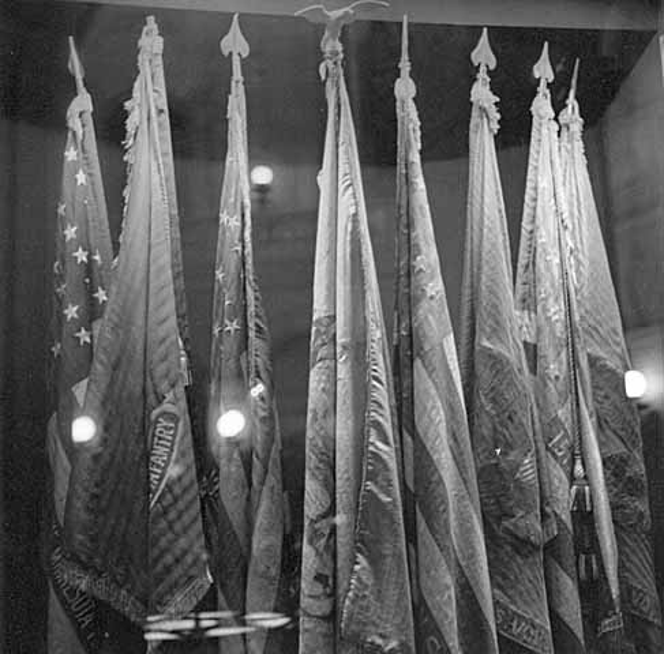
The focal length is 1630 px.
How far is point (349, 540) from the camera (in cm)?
467.5
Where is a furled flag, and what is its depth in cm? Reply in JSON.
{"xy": [138, 409], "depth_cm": 465.7}
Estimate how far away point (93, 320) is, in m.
4.747
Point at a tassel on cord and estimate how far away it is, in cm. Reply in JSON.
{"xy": [580, 488], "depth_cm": 490.5}
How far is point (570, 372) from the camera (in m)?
4.967
